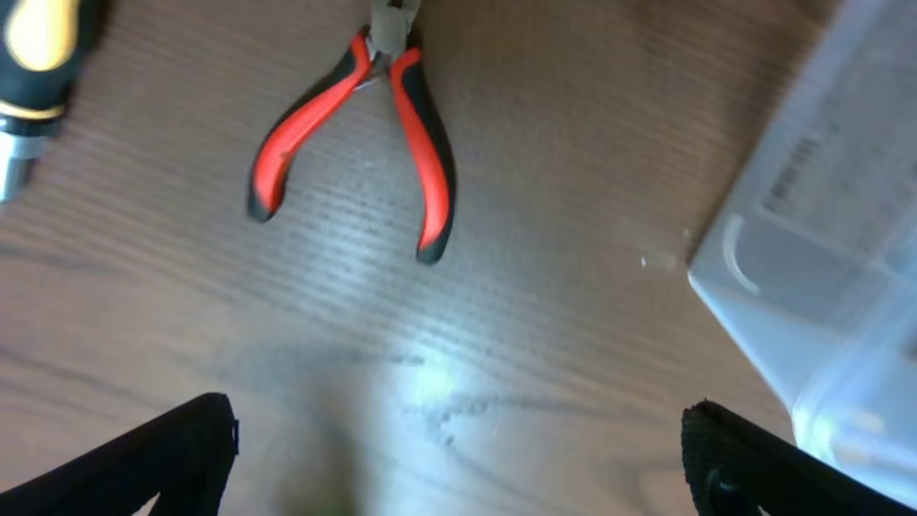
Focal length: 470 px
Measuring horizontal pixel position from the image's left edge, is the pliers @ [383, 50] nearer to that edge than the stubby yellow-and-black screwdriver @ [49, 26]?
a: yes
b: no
b
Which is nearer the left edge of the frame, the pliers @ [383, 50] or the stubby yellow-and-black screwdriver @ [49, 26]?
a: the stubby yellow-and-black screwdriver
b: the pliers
a
